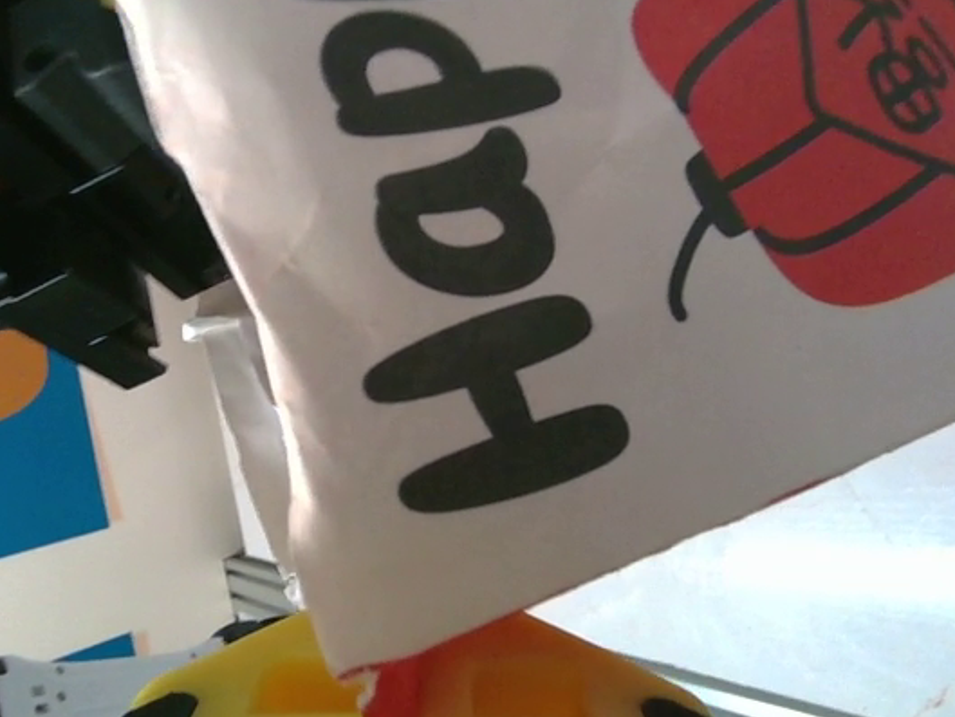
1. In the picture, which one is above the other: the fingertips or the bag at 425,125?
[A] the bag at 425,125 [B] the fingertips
[A]
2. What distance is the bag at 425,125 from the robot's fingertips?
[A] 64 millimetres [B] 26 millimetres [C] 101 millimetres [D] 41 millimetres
[A]
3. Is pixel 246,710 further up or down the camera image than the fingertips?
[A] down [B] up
[A]
